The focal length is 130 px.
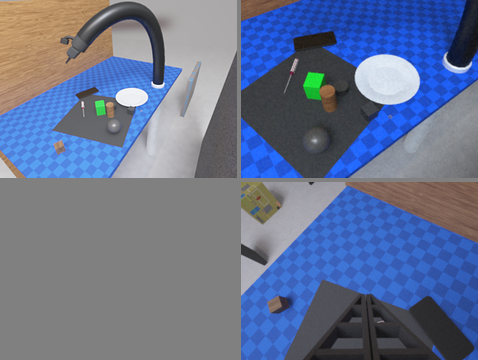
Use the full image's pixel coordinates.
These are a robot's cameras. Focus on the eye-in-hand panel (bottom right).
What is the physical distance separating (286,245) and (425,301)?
4.921 feet

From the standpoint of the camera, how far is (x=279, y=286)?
1.371ft

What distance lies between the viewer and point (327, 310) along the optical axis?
37.5cm

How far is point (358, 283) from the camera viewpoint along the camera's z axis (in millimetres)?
392

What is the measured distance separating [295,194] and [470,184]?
76.77 inches

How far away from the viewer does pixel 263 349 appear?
357 millimetres

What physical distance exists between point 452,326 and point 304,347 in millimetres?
388

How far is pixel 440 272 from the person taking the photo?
376 mm

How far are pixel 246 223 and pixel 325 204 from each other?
40.12 inches

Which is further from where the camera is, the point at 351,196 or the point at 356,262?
the point at 351,196

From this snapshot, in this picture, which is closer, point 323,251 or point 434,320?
point 434,320

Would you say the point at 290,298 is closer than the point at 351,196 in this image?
Yes

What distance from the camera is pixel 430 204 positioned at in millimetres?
388

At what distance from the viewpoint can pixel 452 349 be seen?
0.30m

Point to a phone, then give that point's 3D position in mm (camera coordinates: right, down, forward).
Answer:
(441,330), at (203, 146, 320)

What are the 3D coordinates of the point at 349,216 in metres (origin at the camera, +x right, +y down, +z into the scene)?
(-0.038, -0.204, 0.485)

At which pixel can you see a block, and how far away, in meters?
(278, 304), 0.360 meters

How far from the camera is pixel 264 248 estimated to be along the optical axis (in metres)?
1.44

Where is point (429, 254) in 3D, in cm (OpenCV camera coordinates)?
(21.7, -5.2, 40.0)
